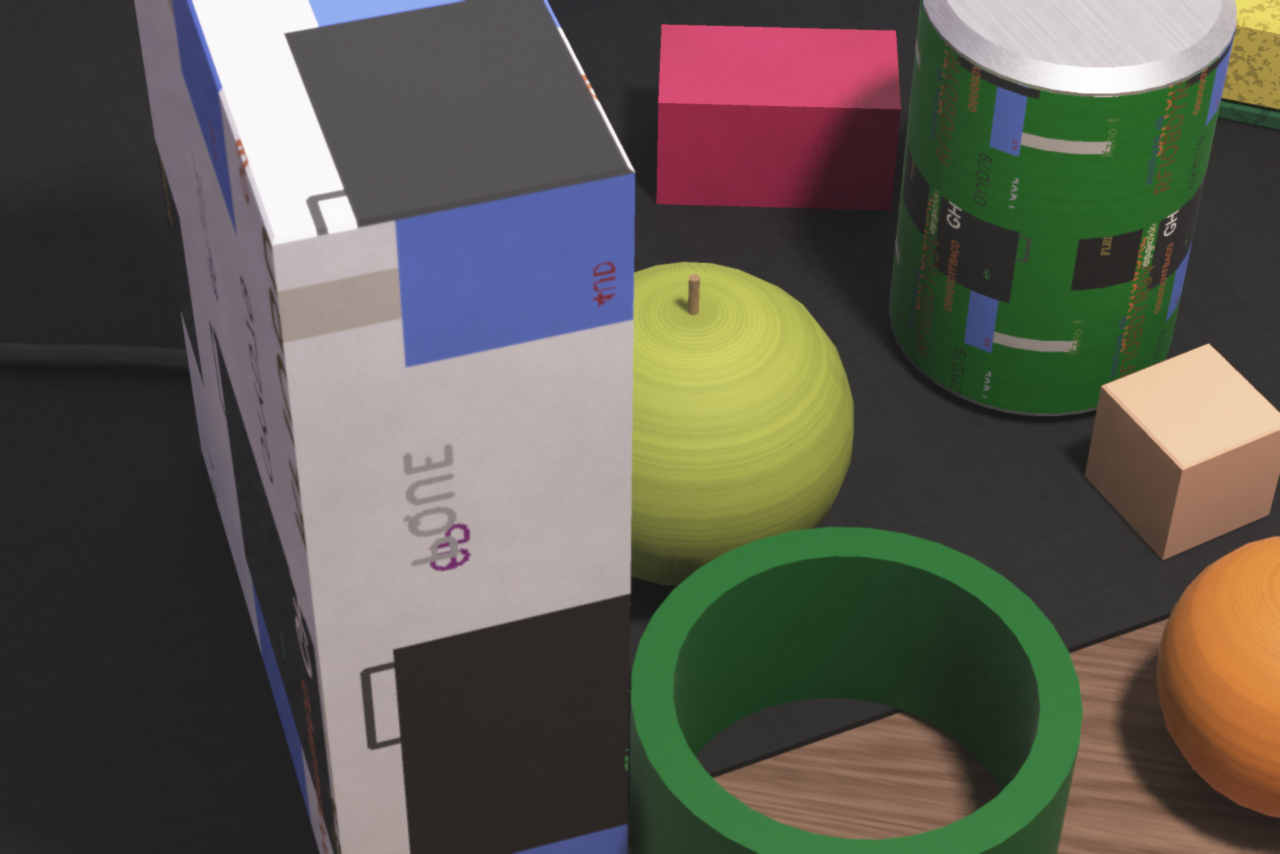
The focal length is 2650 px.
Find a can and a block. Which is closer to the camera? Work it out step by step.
Can: pixel (1052, 191), depth ≈ 62.0 cm
Block: pixel (777, 117), depth ≈ 71.3 cm
Compare the depths: 62.0 < 71.3
Closer: can
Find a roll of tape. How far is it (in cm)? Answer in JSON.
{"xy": [857, 646], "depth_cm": 59.6}
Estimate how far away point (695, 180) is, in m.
0.729
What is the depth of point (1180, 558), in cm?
64.1
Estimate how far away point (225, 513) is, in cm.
63.0
